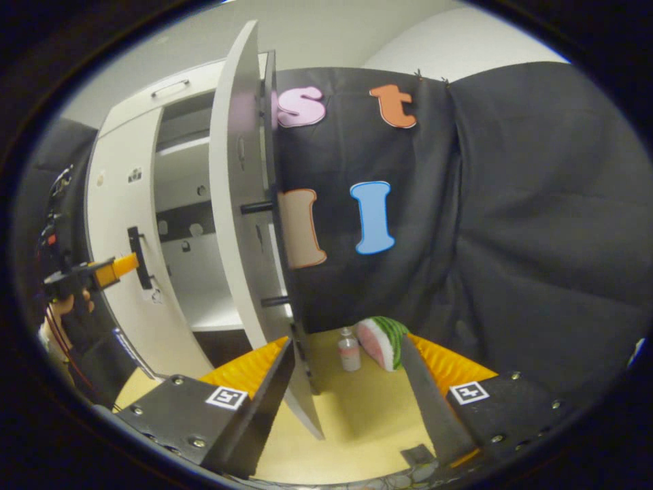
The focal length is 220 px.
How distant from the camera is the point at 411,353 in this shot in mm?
116

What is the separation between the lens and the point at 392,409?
1.486 feet

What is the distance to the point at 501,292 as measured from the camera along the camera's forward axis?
1.962 feet

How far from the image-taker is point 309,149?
2.472 feet

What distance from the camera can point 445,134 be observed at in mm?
694

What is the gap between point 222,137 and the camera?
0.453 ft

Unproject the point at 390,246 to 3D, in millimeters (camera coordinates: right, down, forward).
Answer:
(260, 4, 852)

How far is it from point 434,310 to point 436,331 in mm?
151

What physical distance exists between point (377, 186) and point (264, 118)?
1.755ft

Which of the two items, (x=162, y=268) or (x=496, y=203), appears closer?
(x=162, y=268)

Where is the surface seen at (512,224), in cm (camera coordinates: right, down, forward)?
(62.4, -8.4, 53.2)

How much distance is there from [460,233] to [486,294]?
314mm

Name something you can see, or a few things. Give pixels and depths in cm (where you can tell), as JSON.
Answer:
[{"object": "yellow wooden floor", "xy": [349, 421]}, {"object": "small clear bottle", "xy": [349, 350]}, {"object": "watermelon-slice plush", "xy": [383, 340], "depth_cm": 64.2}]

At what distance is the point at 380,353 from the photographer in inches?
25.27

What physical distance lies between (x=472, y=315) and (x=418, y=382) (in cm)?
97.7

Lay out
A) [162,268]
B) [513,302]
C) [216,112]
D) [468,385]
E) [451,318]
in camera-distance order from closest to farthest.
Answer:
[468,385] → [216,112] → [162,268] → [513,302] → [451,318]

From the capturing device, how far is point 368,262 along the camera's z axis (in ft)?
2.877
